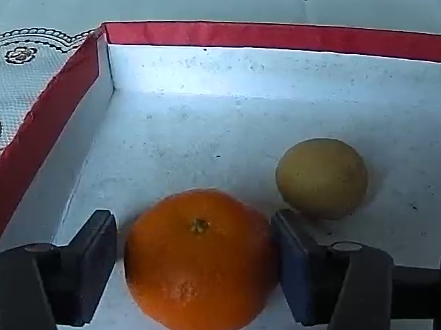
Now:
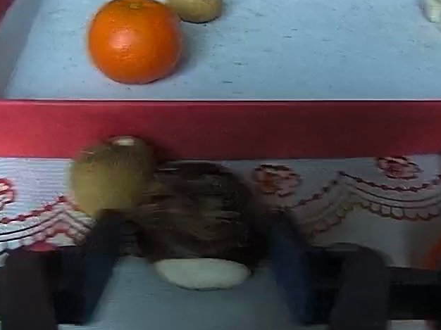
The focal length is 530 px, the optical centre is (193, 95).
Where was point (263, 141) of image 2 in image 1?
out of view
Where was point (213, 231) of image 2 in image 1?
out of view
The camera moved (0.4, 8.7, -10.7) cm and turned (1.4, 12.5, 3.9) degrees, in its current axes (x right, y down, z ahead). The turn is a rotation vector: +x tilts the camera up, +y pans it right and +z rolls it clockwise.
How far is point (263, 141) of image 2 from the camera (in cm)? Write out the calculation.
In image 1: out of view, so can't triangulate
Depth by eye ~ 19.4 cm
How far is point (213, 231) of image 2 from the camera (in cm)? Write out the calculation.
In image 1: out of view, so can't triangulate
Depth by eye ~ 13.9 cm
